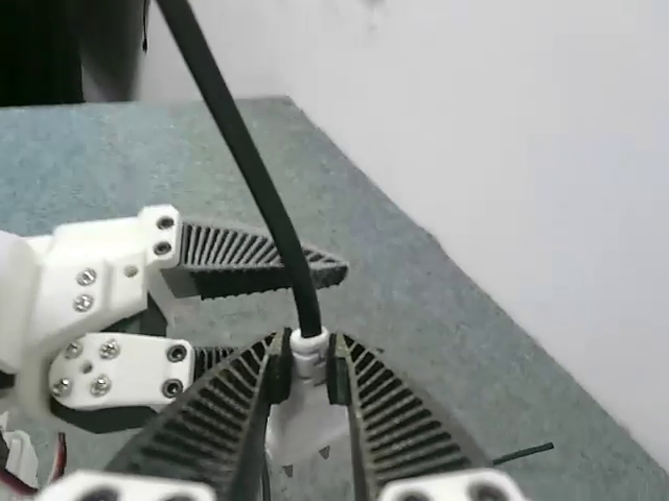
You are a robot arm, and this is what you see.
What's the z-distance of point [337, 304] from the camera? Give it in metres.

Around 0.495 metres.

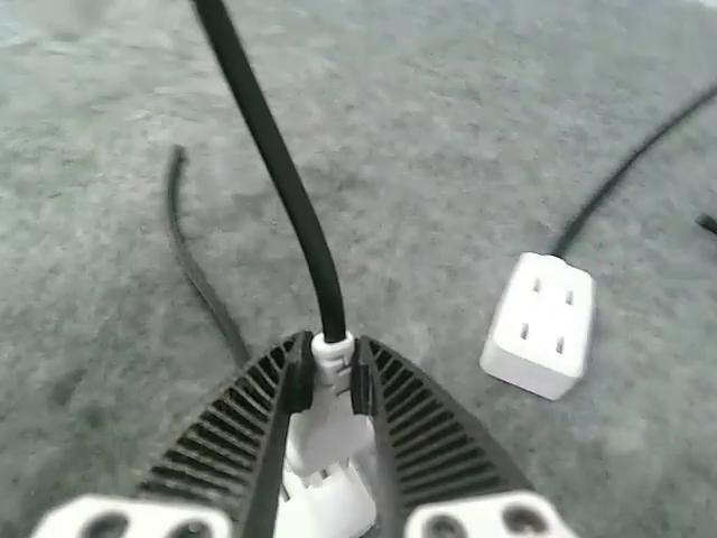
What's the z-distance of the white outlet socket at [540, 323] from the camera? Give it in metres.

Around 0.170 metres.

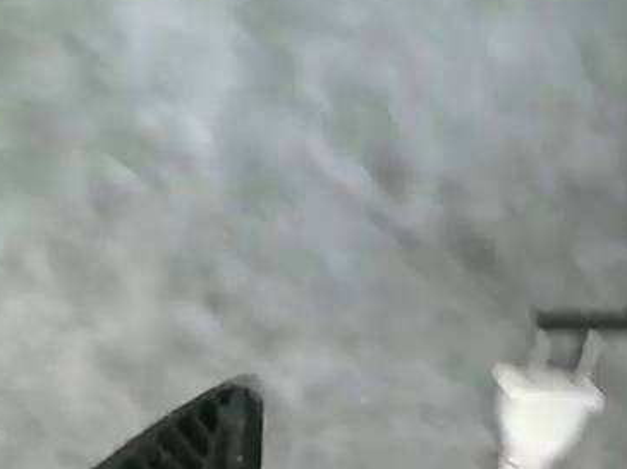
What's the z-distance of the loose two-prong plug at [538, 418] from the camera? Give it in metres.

Around 0.188 metres.

